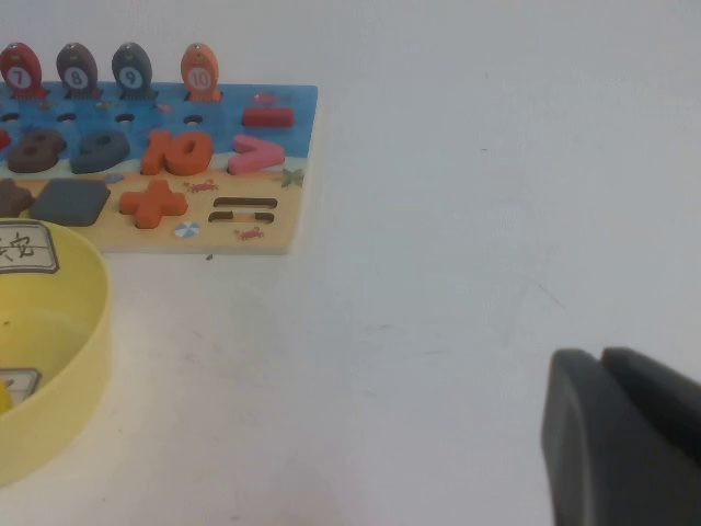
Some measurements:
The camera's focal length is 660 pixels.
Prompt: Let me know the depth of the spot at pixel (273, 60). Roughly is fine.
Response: 52 cm

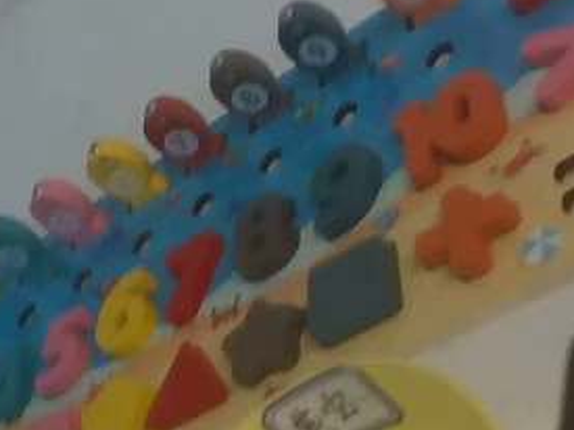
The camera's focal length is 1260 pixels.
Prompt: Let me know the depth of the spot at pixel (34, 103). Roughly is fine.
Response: 76 cm

